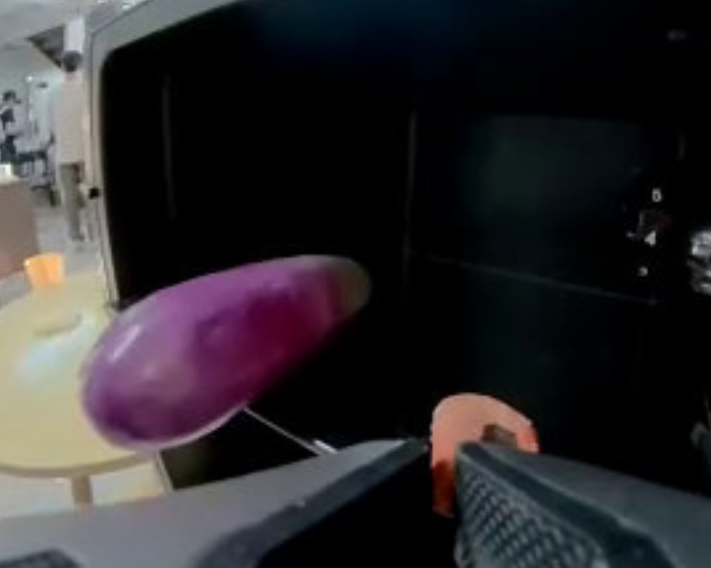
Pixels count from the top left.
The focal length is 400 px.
In three-dimensional space, how far apart are the spot at pixel column 102, row 391 and the spot at pixel column 179, row 25 (inches)?
about 6 in
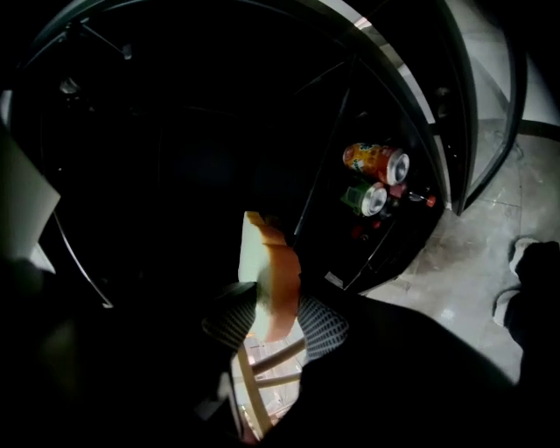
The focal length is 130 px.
In three-dimensional space, how far apart are the spot at pixel column 384, row 299 and the spot at pixel column 389, row 157 (inches)?
about 27 in
